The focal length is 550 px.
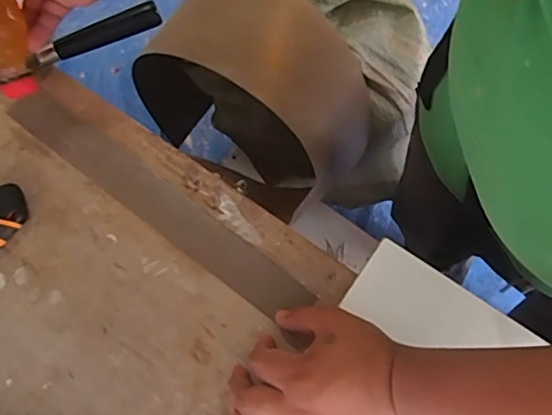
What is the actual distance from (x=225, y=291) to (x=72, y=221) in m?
0.16

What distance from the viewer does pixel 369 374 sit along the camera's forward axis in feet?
1.28

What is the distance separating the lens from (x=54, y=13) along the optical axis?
19.77 inches

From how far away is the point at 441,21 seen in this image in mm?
1446

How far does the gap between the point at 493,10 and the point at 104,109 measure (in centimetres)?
39.3

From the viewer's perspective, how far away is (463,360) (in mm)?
360

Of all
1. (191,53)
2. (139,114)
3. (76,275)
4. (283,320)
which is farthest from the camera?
(139,114)

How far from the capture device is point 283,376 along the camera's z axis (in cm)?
39.6

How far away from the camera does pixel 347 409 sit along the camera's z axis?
389 mm

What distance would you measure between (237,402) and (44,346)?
185 millimetres

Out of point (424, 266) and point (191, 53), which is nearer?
point (424, 266)

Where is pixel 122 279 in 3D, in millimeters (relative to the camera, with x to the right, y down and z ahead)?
(-136, 64, 500)

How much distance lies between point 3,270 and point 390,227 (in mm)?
909

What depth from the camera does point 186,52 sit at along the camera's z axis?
27.41 inches

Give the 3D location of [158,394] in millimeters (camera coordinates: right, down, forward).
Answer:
(-99, 157, 471)

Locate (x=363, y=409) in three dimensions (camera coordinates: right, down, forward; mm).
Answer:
(63, 143, 390)

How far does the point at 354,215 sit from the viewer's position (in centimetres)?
123.7

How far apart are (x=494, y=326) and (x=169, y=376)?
274mm

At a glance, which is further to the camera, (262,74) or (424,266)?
(262,74)

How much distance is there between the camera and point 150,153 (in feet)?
1.75

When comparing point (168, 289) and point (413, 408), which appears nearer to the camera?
point (413, 408)

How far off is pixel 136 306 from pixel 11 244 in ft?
0.43

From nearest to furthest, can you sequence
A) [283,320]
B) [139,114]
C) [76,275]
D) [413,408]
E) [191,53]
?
[413,408] < [283,320] < [76,275] < [191,53] < [139,114]
